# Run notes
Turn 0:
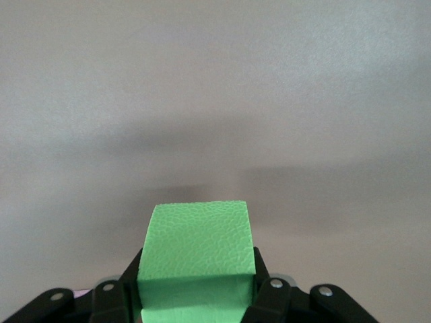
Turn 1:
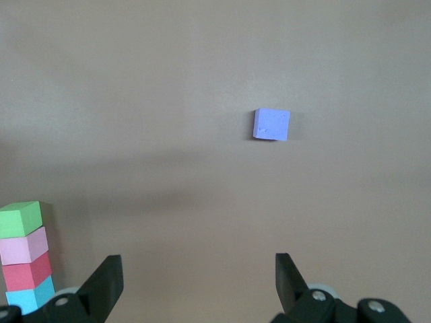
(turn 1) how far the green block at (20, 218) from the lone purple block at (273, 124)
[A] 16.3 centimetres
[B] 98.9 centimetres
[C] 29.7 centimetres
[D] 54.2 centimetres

D

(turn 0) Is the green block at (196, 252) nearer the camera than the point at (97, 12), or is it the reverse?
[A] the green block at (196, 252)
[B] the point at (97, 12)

A

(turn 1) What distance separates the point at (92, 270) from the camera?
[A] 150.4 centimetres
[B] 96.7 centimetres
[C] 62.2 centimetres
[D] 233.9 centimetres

C

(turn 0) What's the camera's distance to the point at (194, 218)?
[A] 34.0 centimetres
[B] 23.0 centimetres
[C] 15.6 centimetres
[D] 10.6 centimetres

C

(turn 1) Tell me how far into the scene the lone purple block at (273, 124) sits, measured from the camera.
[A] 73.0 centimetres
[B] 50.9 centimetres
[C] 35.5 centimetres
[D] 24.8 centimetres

B

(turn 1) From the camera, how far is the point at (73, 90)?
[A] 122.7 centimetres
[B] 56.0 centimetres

B

